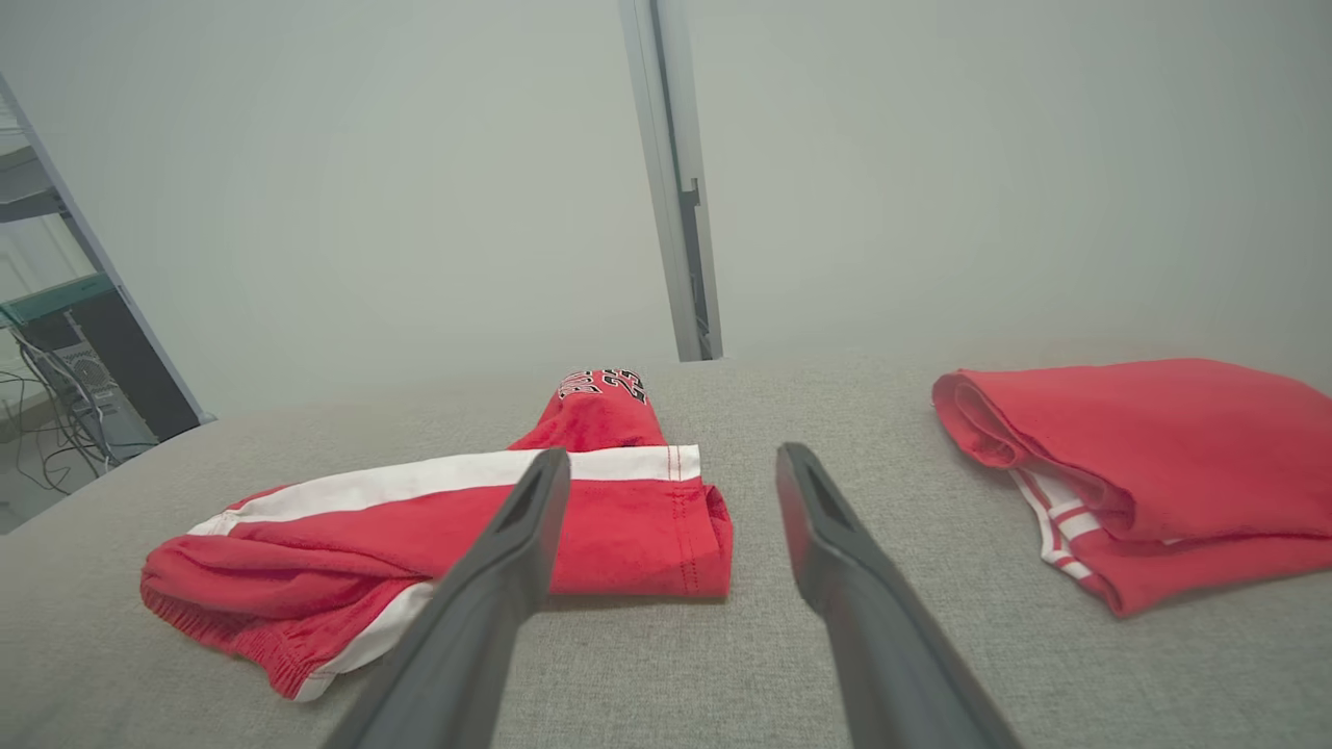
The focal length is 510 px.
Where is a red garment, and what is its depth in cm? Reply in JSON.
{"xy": [293, 580], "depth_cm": 22.9}
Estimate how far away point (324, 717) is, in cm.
21.3
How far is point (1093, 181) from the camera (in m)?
0.600
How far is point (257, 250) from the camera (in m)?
0.797
